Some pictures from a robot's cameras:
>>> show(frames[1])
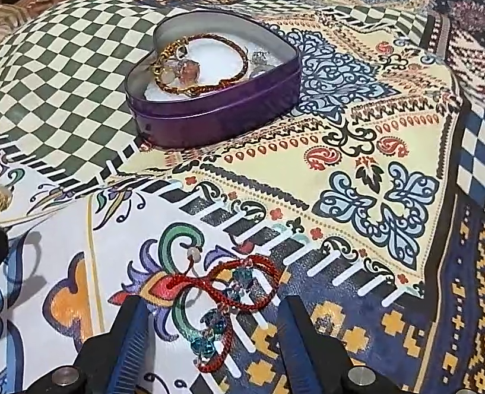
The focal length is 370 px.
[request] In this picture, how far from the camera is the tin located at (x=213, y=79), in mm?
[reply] 207
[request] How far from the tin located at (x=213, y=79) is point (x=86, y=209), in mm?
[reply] 108
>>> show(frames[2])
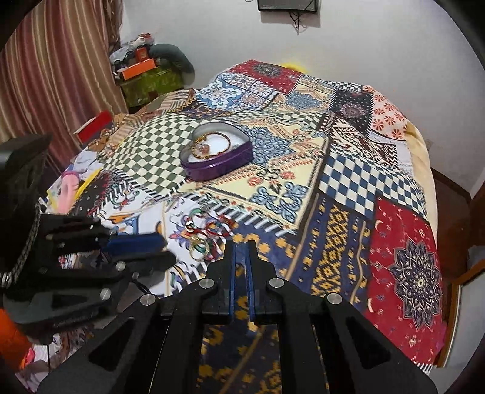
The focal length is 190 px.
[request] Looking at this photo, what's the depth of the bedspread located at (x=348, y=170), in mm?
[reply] 220
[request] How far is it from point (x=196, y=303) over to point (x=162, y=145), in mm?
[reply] 314
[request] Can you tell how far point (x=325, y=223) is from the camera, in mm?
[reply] 182
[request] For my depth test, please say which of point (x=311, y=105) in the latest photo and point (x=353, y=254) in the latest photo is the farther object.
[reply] point (x=311, y=105) in the latest photo
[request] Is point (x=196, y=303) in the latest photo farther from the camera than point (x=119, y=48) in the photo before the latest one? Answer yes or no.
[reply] No
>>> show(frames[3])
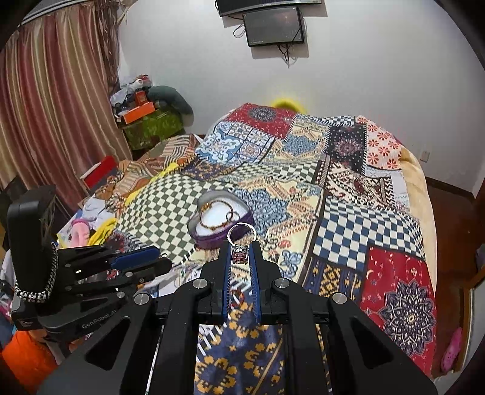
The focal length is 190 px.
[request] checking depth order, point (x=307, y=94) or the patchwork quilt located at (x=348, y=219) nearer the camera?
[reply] patchwork quilt located at (x=348, y=219)
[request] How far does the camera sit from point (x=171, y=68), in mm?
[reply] 1375
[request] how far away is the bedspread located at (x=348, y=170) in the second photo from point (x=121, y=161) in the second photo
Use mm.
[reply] 391
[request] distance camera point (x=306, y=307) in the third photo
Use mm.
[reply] 62
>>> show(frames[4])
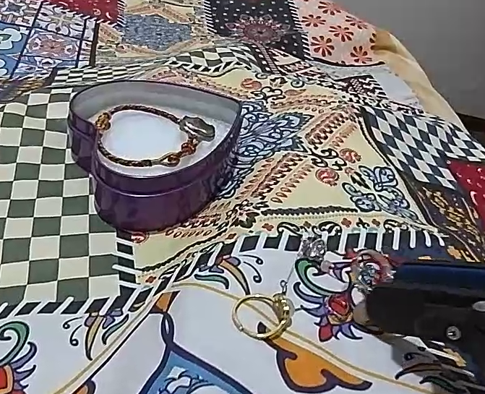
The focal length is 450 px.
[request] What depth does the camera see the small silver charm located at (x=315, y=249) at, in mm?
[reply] 193
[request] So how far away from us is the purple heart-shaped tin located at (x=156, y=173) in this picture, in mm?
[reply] 224
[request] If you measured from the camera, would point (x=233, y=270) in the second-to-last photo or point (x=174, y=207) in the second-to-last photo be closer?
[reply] point (x=233, y=270) in the second-to-last photo
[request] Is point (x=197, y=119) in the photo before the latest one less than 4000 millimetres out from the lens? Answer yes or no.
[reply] Yes
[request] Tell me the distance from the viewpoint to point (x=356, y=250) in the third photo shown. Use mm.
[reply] 224
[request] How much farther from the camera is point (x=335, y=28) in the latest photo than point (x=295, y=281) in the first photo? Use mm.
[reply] 575
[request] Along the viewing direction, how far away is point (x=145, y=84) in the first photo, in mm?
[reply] 209
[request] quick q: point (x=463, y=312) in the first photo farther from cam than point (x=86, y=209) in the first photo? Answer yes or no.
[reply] No
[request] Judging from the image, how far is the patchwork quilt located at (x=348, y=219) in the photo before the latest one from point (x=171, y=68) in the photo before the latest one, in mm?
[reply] 1879
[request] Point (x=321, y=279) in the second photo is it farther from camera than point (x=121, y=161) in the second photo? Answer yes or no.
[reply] No
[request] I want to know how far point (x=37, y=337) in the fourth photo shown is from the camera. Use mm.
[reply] 155
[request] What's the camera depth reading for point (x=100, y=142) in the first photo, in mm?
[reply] 213
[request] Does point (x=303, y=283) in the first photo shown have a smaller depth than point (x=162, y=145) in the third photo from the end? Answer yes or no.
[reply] Yes
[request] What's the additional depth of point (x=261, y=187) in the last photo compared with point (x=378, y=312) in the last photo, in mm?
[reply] 75
